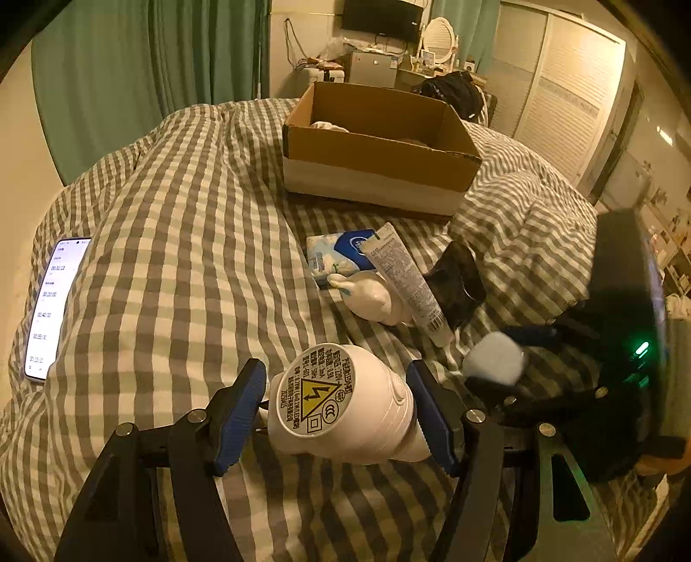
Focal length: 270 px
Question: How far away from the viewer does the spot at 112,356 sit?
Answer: 3.5 inches.

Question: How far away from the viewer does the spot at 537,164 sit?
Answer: 16.0 inches.

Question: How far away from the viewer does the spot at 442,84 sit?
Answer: 41.4 inches.

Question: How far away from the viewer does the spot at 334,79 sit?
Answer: 55.0 inches.

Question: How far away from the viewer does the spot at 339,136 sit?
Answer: 8.9 inches.

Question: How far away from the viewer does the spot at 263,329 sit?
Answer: 6.5 inches.

